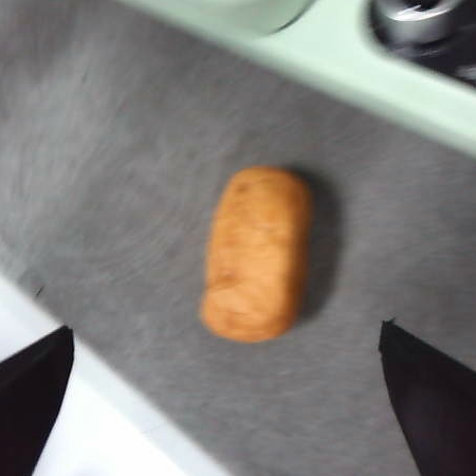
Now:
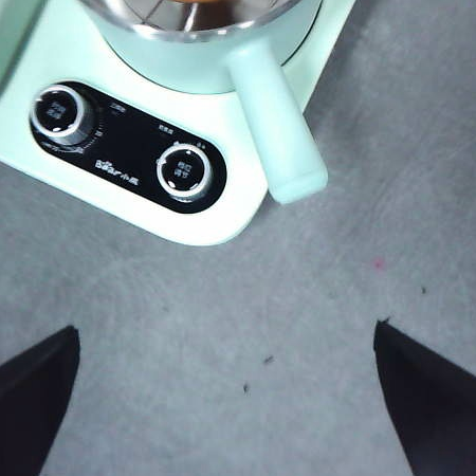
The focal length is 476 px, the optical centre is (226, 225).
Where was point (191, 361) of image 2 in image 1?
out of view
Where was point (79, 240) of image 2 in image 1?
[388, 204]
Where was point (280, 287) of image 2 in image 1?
out of view
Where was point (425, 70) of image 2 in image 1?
out of view
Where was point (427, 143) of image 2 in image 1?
out of view
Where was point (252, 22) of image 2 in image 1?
out of view
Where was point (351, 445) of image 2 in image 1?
out of view
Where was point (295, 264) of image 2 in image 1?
out of view
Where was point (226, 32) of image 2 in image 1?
out of view
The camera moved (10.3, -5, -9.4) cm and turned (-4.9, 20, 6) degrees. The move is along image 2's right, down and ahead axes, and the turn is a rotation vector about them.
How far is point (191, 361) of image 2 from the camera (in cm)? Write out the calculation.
Match in image 1: out of view, so can't triangulate
Depth: about 35.3 cm
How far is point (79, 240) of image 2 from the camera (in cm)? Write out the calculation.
Match in image 1: (388, 204)
Lens distortion: small
Without the rotation = (388, 204) rotated by (4.9, -20, -6) degrees = (212, 157)
Disparity in x = 212 - 79 = 133 px
Pixels from centre = 212 - 226 = -14 px
Depth = (focal length * move right - pixels from centre * move ahead) / disparity = (476 * 10.3 - (-14) * (-9.4)) / 133 = (4902.8 - 131.6) / 133 = 4771.2 / 133 = 35.9 cm
